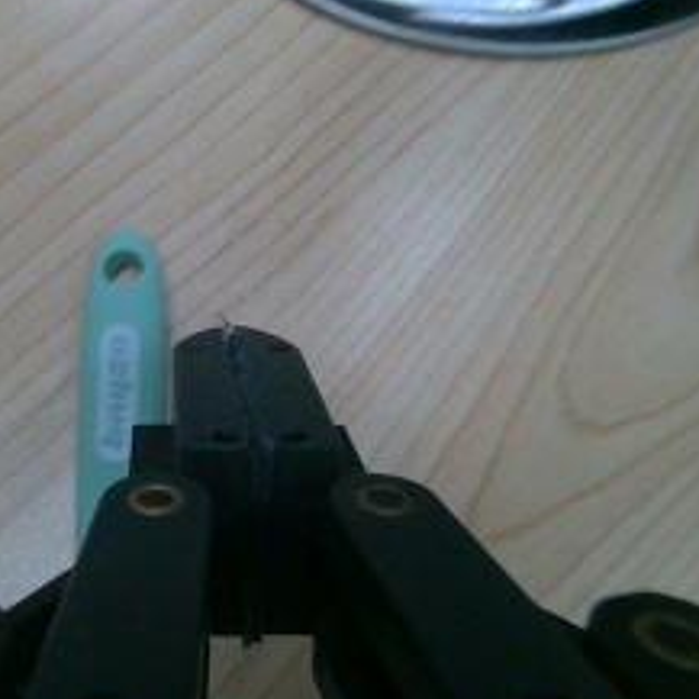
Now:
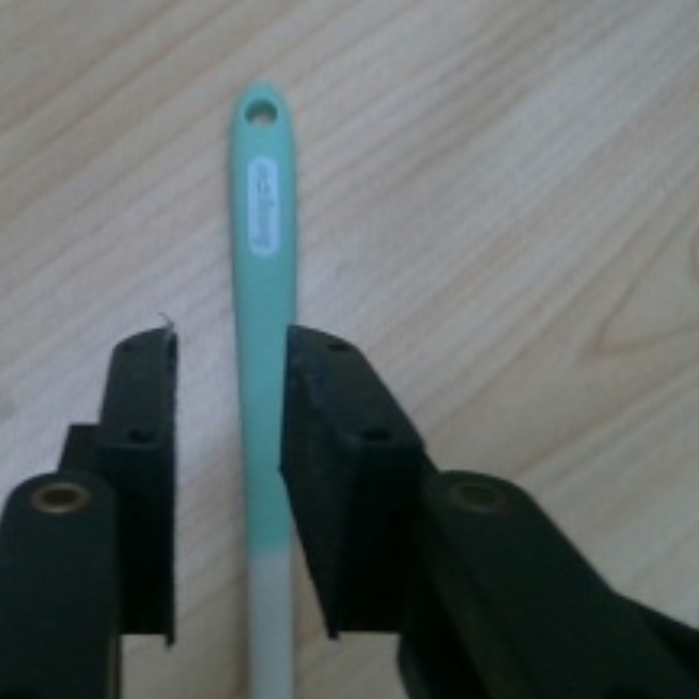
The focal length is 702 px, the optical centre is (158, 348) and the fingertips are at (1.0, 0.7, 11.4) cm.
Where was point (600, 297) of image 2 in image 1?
[461, 471]
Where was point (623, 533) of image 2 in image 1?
out of view
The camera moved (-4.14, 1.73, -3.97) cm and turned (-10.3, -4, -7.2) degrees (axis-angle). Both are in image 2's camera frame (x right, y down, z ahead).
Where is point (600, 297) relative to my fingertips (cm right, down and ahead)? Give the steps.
Match in image 1: (461, 471)
Lens distortion: small
With the camera's turn undone = (461, 471) rotated by (10.3, 4, 7.2) degrees = (504, 386)
Disparity in x = 504 - 600 = -96 px
Pixels from centre = 504 - 158 = 346 px
Depth = (focal length · move right - pixels from centre · move ahead) / disparity = (702 · (-4.14) - 346 · (-3.97)) / (-96) = (-2906.28 - (-1373.62)) / (-96) = -1532.66 / (-96) = 16.0 cm
Right of the camera = (x - centre x) · depth / focal length = (600 - 158) · 16.0 / 702 = 10.1 cm
Down from the camera = (y - centre y) · depth / focal length = (297 - 348) · 16.0 / 702 = -1.2 cm
Offset = (right, down, depth) - fingertips = (10.1, -1.2, 16.0) - (1.0, 0.7, 11.4) = (9.1, -1.9, 4.6) cm
Is that point where the fingertips would close? no
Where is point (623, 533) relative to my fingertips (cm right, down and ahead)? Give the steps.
Match in image 1: out of view, so can't triangulate
Depth by eye ≈ 14.5 cm
Right of the camera = (x - centre x) · depth / focal length = (623 - 158) · 14.5 / 702 = 9.6 cm
Down from the camera = (y - centre y) · depth / focal length = (533 - 348) · 14.5 / 702 = 3.8 cm
Offset = (right, down, depth) - fingertips = (9.6, 3.8, 14.5) - (1.0, 0.7, 11.4) = (8.6, 3.1, 3.1) cm
Is that point where the fingertips would close? no
